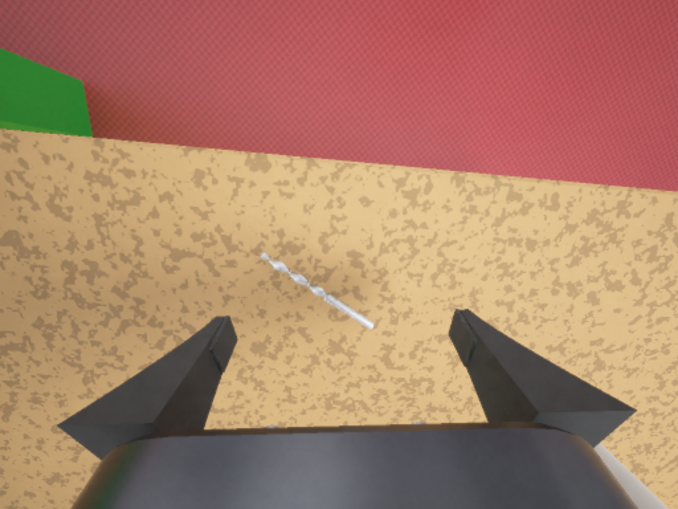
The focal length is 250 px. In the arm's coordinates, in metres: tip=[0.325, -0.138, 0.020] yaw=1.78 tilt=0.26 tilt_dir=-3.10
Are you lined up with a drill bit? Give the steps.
Drill bit: pixel (321, 292)
Where the gripper would land: (338, 292)
Offset right in the image: about -0.010 m
Offset up in the image: about 0.002 m
Image right, in the arm's axes = (cos(yaw), sin(yaw)) = (cos(1.78), sin(1.78)) = (-0.208, 0.978)
Image up, in the arm's axes = (-sin(yaw), cos(yaw)) = (-0.978, -0.208)
Move = offset right * image right + offset up * image up = -0.010 * (-0.208, 0.978) + 0.002 * (-0.978, -0.208) = (0.000, -0.010) m
Goal = tip + move = (0.325, -0.138) + (0.000, -0.010) = (0.325, -0.148) m
Length of the move = sqrt(0.000^2 + (-0.010)^2) = 0.010 m
Lined up (within 0.02 m)? 0.010 < 0.02, so yes
